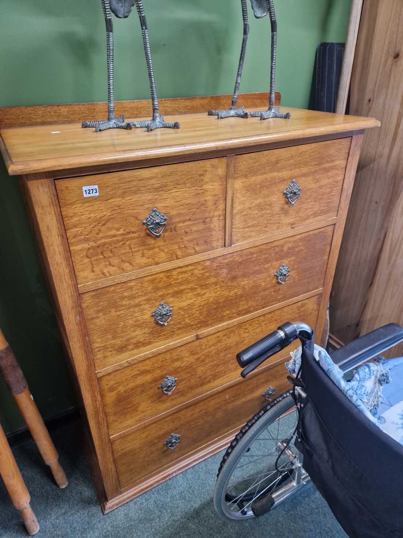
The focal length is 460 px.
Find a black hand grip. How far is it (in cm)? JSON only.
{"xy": [259, 348], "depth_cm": 92.2}
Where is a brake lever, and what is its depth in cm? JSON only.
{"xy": [261, 360], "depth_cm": 92.1}
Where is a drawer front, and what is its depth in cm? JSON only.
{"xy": [201, 295], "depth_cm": 118.6}
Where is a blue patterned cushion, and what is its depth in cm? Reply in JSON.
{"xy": [354, 386], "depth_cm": 110.6}
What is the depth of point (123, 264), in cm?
103.3
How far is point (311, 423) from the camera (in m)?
0.958
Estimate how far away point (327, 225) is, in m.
1.332
